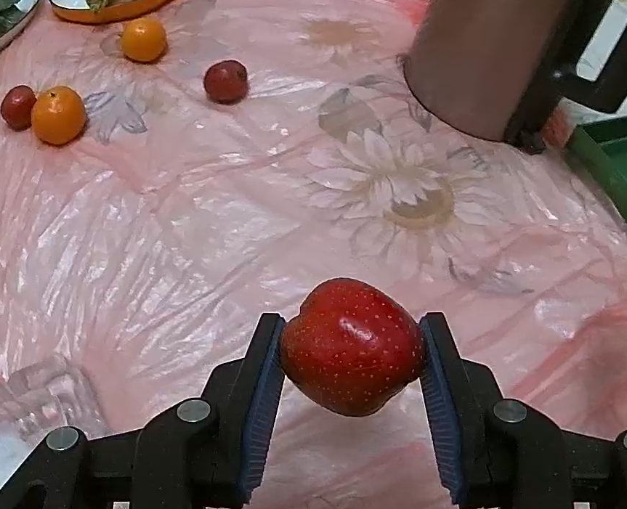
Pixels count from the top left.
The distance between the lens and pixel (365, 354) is 10 centimetres.
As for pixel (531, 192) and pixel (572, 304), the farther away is pixel (531, 192).
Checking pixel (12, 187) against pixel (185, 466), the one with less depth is pixel (185, 466).
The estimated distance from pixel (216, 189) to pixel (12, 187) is 15 centimetres.
